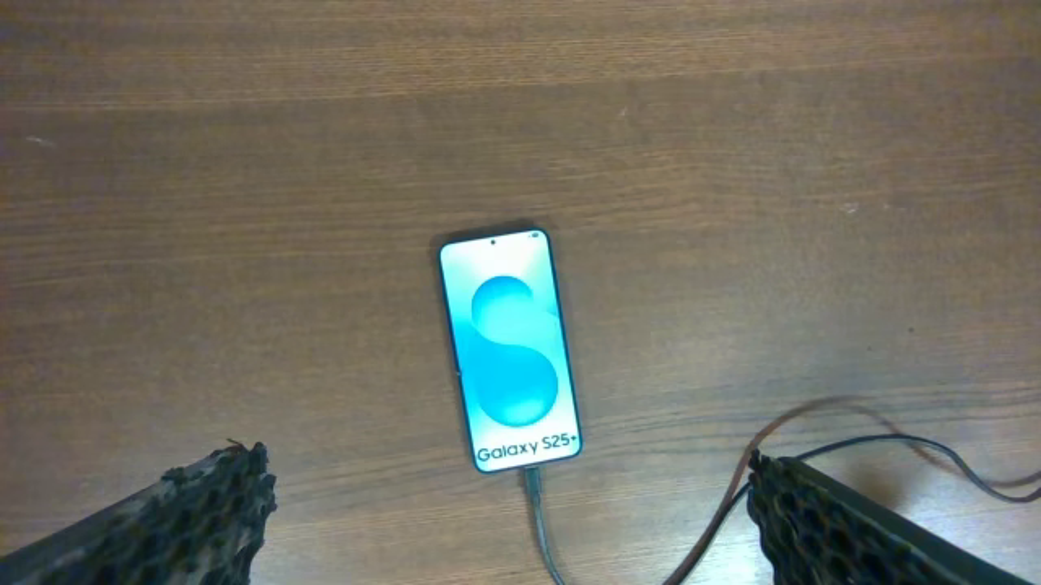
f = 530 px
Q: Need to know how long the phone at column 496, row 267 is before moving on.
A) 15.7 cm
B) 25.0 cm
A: A) 15.7 cm
